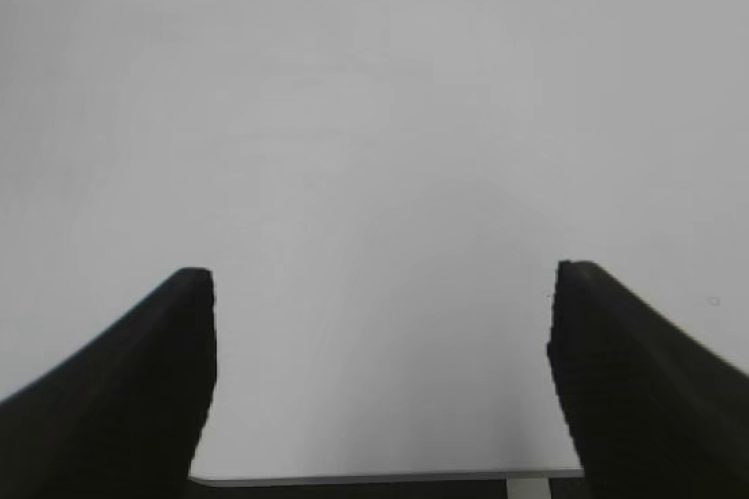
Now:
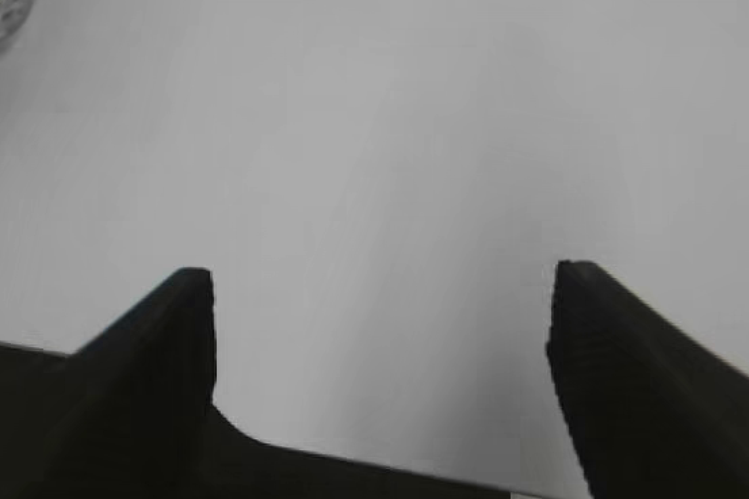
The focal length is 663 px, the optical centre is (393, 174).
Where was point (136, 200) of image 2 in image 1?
[46, 260]
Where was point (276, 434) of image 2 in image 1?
[219, 461]
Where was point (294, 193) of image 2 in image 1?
[209, 226]
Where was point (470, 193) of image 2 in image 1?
[382, 197]
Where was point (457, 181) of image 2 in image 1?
[367, 188]
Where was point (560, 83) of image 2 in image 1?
[449, 89]
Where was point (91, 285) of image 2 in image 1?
[6, 351]
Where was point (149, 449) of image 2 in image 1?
on the gripper
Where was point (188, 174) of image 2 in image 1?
[99, 227]
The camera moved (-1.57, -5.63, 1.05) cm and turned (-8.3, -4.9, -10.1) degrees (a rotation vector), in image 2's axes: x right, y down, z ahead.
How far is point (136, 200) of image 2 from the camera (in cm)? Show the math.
In image 1: (46, 260)
Lens distortion: small
Corrected for the turn = (46, 260) rotated by (8.3, 4.9, 10.1) degrees = (115, 108)
Parallax in y = 108 - 200 = -92 px
Pixels from centre = 108 - 174 = -66 px
Depth = (focal length * move down - pixels from centre * move ahead) / parallax = (663 * (-5.63) - (-66) * 1.05) / (-92) = (-3732.69 - (-69.3)) / (-92) = -3663.39 / (-92) = 39.8 cm
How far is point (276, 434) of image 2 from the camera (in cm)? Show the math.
In image 1: (219, 461)
Lens distortion: small
Corrected for the turn = (219, 461) rotated by (8.3, 4.9, 10.1) degrees = (249, 322)
Parallax in y = 322 - 434 = -112 px
Pixels from centre = 322 - 174 = 148 px
Depth = (focal length * move down - pixels from centre * move ahead) / parallax = (663 * (-5.63) - 148 * 1.05) / (-112) = (-3732.69 - 155.4) / (-112) = -3888.09 / (-112) = 34.7 cm
